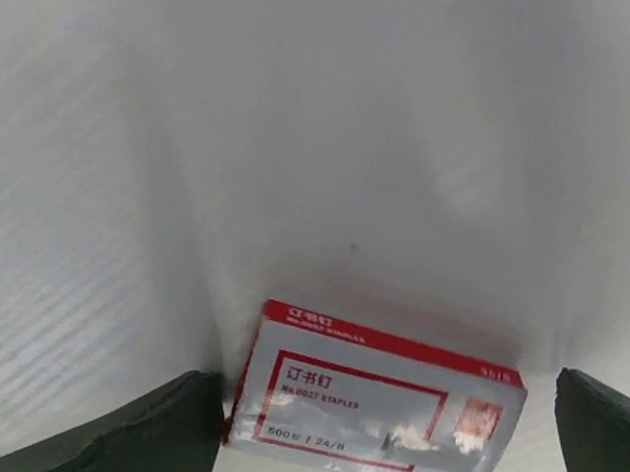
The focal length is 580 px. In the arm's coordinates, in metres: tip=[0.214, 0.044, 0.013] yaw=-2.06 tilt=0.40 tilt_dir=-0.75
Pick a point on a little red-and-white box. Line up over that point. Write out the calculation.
Little red-and-white box: pixel (341, 394)
Spot straight below the gripper: (386, 378)
Error right in the picture ≈ -0.012 m
Error up in the picture ≈ 0.004 m
Picture right, in the arm's axes = (cos(yaw), sin(yaw)) = (cos(-2.06), sin(-2.06)) = (-0.470, -0.883)
Picture up, in the arm's axes = (-sin(yaw), cos(yaw)) = (0.883, -0.470)
Move = error right × picture right + error up × picture up = -0.012 × (-0.470, -0.883) + 0.004 × (0.883, -0.470) = (0.009, 0.009) m
Goal = tip + move = (0.214, 0.044) + (0.009, 0.009) = (0.223, 0.053) m
Distance to move = √(0.009² + 0.009²) = 0.013 m
Already lined up (within 0.02 m)? 0.013 < 0.02, so yes
